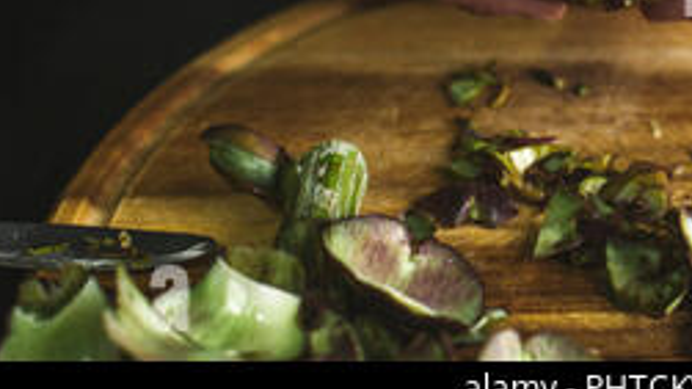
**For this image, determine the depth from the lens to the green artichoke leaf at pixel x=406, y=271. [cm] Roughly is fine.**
45 cm.

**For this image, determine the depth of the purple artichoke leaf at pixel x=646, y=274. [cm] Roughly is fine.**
46 cm.

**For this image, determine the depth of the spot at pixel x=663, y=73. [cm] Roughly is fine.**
54 cm.

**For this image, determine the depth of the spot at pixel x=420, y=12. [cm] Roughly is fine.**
57 cm.

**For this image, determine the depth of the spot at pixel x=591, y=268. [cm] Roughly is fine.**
47 cm.

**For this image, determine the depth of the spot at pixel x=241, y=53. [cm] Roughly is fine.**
54 cm.

